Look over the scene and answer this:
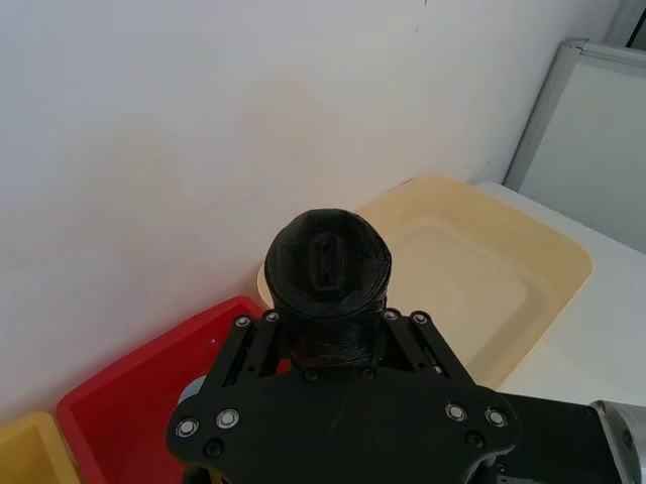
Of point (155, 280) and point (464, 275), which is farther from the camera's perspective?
point (464, 275)

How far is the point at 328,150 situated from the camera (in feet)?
1.409

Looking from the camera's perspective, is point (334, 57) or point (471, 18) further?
point (471, 18)

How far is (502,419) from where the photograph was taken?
0.103 m

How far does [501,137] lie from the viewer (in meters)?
0.780

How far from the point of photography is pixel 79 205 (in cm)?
26.8

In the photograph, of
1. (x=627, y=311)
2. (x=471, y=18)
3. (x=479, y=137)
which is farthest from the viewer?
(x=479, y=137)

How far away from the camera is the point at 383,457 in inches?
3.61

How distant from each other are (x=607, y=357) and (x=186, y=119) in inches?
21.23

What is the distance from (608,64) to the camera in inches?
28.37

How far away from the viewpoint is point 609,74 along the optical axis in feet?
2.381

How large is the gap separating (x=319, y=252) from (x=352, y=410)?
0.178 ft

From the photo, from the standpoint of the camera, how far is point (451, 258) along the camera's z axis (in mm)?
586

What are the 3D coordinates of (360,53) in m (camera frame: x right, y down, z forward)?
(0.038, -0.187, 0.389)

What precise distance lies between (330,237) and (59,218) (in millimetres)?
218

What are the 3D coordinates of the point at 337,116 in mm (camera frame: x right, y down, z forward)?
(16, -132, 412)

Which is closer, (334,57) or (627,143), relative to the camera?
(334,57)

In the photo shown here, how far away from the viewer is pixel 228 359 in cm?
14.0

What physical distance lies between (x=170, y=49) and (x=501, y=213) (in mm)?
478

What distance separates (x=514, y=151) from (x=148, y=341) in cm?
83.4

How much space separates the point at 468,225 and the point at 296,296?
53.1 cm

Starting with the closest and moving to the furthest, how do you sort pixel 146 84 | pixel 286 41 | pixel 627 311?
pixel 146 84
pixel 286 41
pixel 627 311

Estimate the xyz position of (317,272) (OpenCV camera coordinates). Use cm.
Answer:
(-0.2, 1.0, 13.7)
